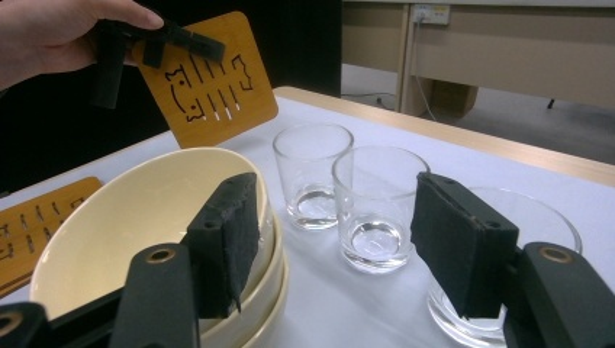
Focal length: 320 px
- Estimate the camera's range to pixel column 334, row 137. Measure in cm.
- Estimated at 30.8 cm.
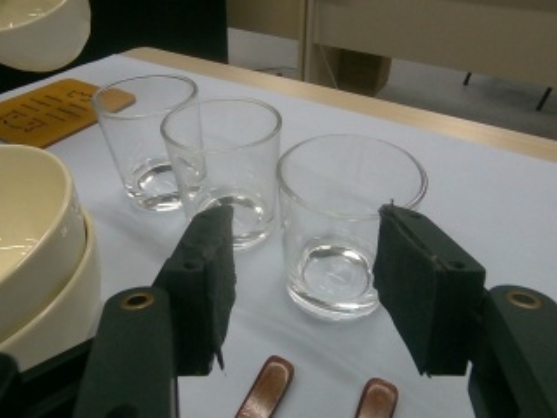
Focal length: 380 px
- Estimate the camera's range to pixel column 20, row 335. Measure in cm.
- Estimated at 14.0 cm.
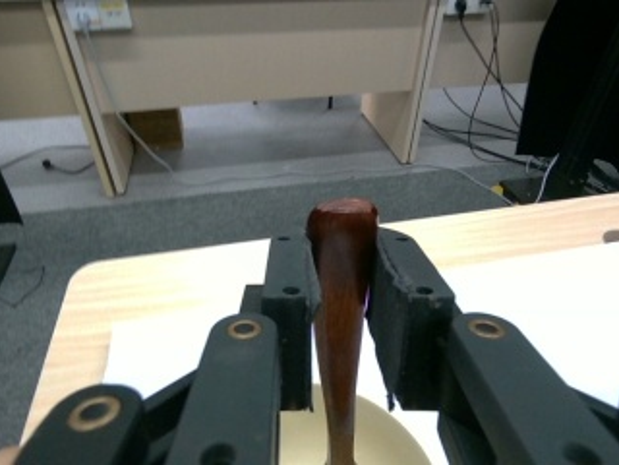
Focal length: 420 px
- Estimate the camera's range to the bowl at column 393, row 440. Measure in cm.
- Estimated at 19.7 cm.
